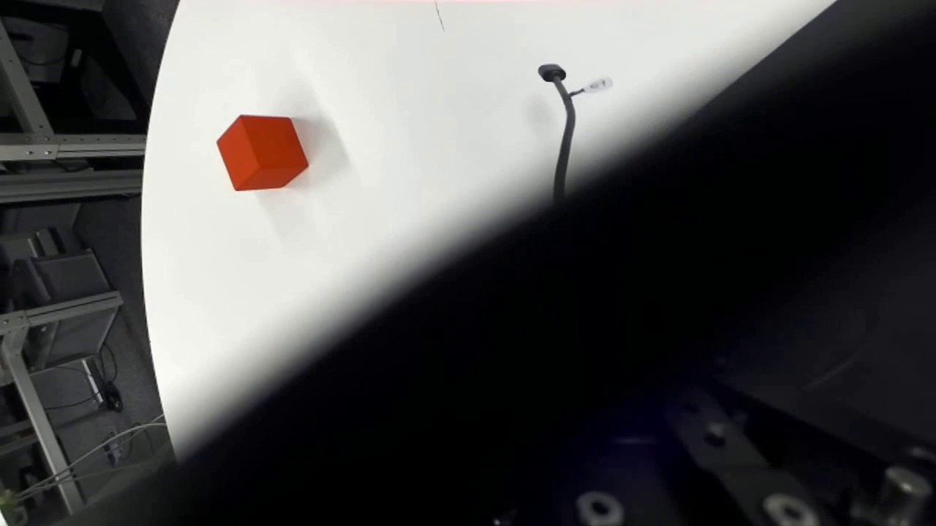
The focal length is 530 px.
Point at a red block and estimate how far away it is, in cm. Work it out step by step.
Position in the image: (263, 154)
Opposite edges: (247, 114), (275, 188)
Size in pixels = √((275 - 247)² + (188 - 114)²) = 79 px
Actual size ≈ 7.2 cm
Distance = focal length · actual size / size in pixels = 530 · 7.2 / 79 = 48.3 cm
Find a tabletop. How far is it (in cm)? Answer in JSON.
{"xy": [213, 307], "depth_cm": 68.4}
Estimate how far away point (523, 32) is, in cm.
33.8
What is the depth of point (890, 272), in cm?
24.5
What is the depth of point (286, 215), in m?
0.534
